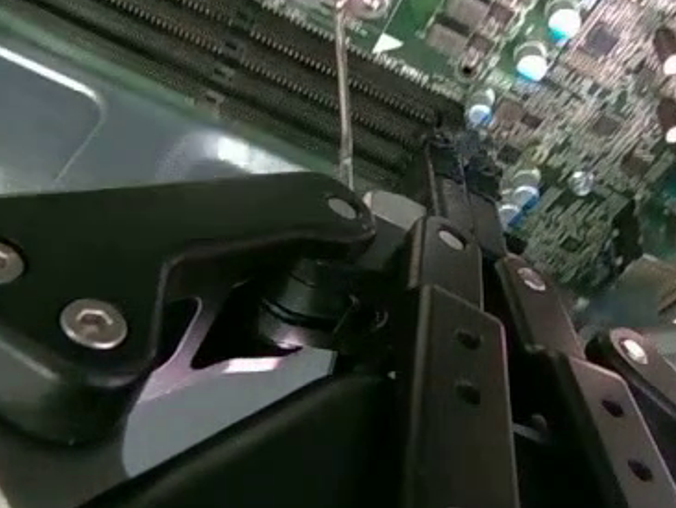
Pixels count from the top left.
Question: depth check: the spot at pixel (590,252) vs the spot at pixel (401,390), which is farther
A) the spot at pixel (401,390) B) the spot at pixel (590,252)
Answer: B

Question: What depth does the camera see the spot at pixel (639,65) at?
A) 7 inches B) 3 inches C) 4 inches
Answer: A

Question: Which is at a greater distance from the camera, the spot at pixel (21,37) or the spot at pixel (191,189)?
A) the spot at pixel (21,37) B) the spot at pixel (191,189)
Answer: A

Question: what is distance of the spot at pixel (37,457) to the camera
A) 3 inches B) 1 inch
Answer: A

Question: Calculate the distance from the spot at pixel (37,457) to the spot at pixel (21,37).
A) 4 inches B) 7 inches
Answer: B

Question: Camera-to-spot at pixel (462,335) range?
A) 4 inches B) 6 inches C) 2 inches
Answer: A

